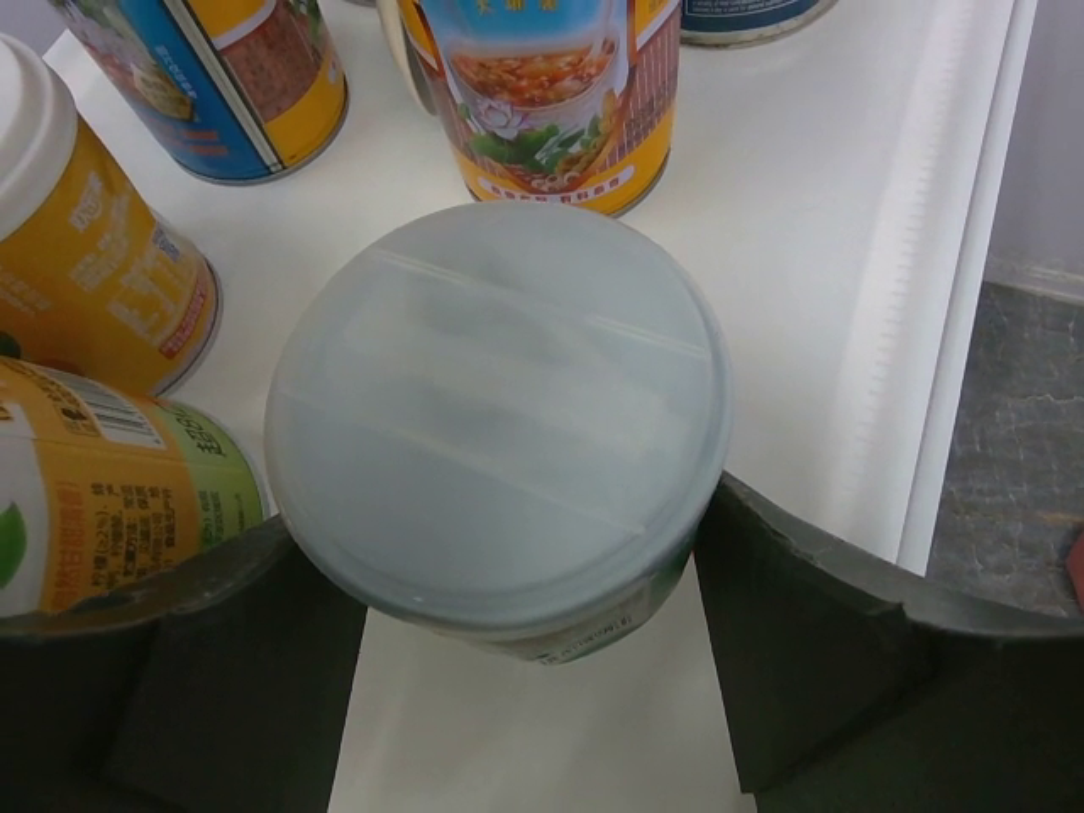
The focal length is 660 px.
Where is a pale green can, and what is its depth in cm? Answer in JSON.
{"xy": [500, 424], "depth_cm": 9.1}
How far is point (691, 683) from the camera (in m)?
0.134
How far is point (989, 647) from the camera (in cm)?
4.7
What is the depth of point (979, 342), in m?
0.475
